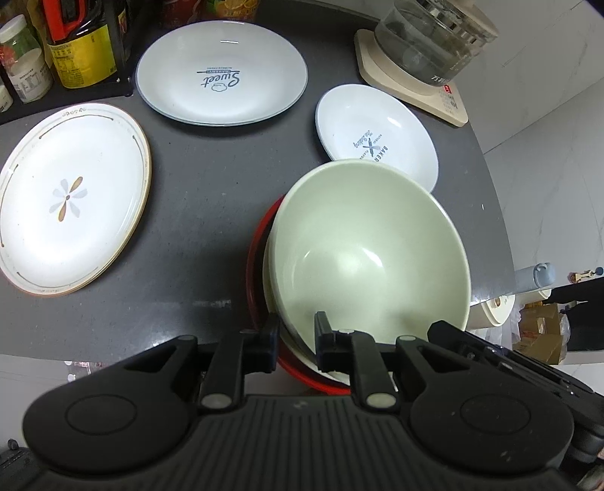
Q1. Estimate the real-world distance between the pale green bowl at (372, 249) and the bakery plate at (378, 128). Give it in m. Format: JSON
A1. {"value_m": 0.202}

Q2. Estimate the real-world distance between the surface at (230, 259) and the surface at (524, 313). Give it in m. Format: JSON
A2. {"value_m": 1.387}

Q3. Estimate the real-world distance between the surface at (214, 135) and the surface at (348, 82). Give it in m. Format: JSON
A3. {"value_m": 0.220}

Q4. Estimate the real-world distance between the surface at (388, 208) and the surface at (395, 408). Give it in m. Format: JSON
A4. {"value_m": 0.176}

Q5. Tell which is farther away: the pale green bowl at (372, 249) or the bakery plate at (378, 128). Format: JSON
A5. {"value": "bakery plate"}

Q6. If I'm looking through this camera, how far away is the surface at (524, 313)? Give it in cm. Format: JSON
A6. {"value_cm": 100.3}

